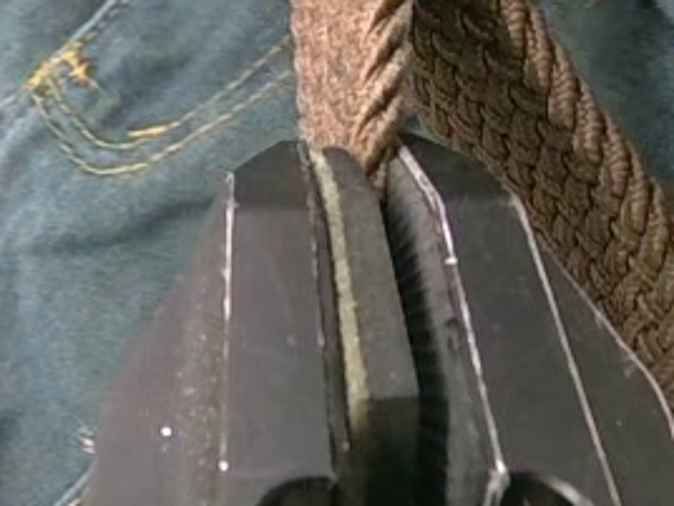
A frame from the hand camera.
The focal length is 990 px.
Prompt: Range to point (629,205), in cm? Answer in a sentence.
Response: In camera coordinates, point (629,205) has a depth of 11.1 cm.

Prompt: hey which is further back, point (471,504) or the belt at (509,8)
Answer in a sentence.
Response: Given point (471,504) and the belt at (509,8), the farther one from the lens is the belt at (509,8).

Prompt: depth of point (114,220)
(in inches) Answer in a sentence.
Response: Looking through the camera, point (114,220) is about 8.0 in away.

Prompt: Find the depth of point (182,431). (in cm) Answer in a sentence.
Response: Relative to the camera, point (182,431) sits at a depth of 6.3 cm.

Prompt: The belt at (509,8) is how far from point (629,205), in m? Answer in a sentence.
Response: Going straight from point (629,205) to the belt at (509,8) covers 0.025 m.

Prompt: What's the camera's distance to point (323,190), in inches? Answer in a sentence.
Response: Point (323,190) has a depth from the camera of 3.3 in.

